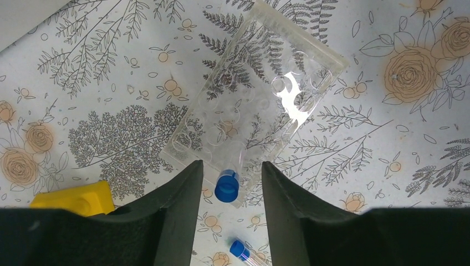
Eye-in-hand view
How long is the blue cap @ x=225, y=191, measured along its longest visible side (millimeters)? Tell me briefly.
Physically, the blue cap @ x=225, y=191 is about 18 mm in length.

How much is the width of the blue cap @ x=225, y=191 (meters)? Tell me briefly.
In reality, the blue cap @ x=225, y=191 is 0.012 m wide.

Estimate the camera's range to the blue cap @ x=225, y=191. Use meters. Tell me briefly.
The estimated depth of the blue cap @ x=225, y=191 from the camera is 0.127 m.

